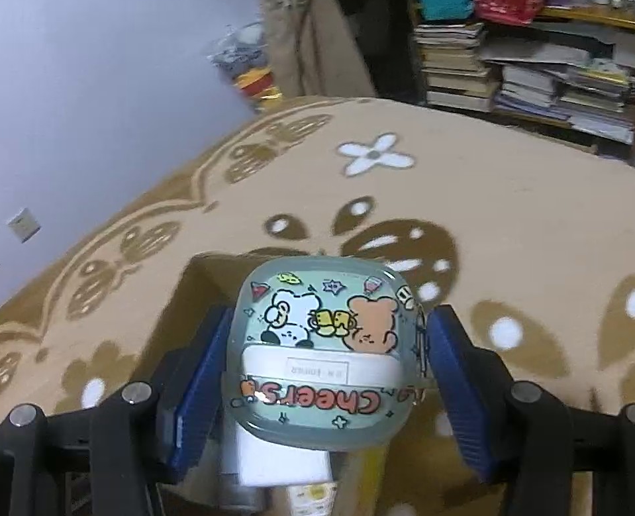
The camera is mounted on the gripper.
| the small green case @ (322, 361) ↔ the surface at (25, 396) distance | 45.9cm |
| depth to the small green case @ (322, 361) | 10.4cm |
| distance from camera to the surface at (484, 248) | 35.1cm |
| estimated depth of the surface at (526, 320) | 29.2cm |
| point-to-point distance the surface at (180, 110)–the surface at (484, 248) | 121.1cm |
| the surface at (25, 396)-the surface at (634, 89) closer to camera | the surface at (25, 396) |
